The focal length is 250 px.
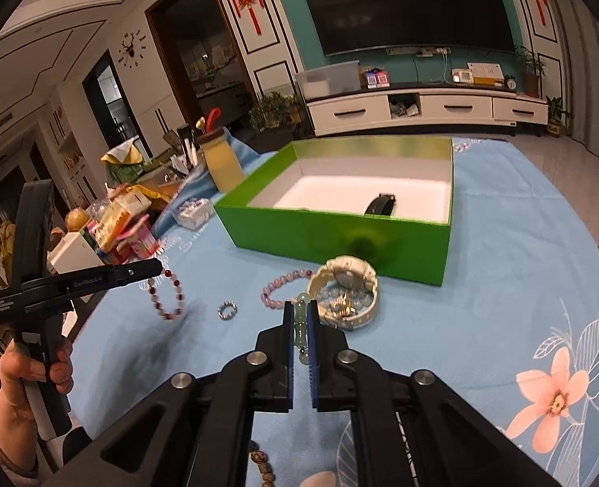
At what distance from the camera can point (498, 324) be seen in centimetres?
15.3

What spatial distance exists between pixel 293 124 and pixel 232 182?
5.114ft

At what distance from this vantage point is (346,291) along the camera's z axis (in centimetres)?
22.9

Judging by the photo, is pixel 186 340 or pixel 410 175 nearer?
pixel 186 340

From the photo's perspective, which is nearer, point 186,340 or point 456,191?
point 186,340

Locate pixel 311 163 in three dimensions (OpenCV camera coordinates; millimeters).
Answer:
(21, -144, 430)

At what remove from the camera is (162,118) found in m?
2.32

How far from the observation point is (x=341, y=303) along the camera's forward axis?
0.21 m

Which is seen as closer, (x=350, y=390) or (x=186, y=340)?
(x=350, y=390)

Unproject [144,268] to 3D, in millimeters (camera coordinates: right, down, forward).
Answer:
(-147, 24, 203)

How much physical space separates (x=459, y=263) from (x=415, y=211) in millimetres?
100

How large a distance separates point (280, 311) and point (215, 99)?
3496 mm

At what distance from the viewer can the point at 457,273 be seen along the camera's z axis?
208 millimetres

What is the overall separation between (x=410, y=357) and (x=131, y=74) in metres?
3.48

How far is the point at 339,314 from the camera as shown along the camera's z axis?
0.20 meters

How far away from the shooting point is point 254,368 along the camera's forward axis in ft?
0.23

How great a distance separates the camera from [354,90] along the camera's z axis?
1.53 meters

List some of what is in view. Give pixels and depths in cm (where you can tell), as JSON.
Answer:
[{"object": "white watch", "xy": [344, 296], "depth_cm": 21.8}, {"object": "lilac bead bracelet", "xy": [282, 285]}, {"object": "small silver ring", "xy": [228, 310]}, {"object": "green cardboard box", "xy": [338, 229], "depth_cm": 22.3}, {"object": "blue flowered tablecloth", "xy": [508, 273], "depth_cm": 18.2}, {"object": "black watch", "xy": [381, 205], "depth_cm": 28.7}]
